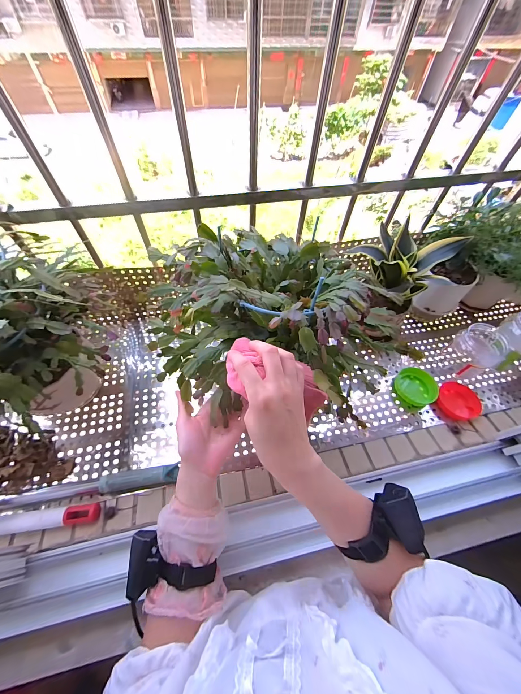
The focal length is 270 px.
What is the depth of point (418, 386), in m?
0.614
